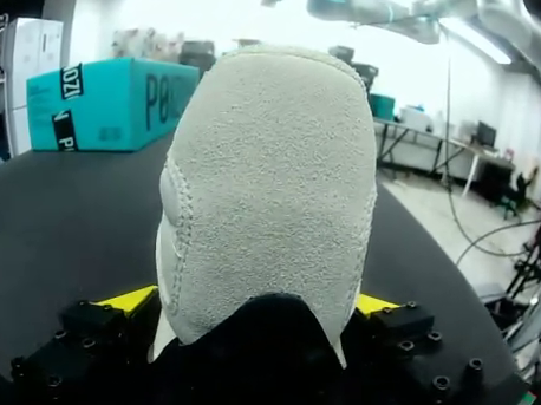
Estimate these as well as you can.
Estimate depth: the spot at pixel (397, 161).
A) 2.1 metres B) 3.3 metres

B)

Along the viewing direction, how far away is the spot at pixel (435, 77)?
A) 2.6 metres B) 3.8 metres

A)

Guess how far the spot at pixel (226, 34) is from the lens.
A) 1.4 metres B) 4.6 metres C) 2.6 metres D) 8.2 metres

C)

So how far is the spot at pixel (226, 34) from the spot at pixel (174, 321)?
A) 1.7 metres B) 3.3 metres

B)

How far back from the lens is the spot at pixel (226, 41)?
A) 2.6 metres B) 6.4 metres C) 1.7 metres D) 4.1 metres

A)

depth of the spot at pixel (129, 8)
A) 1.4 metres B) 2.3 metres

B)

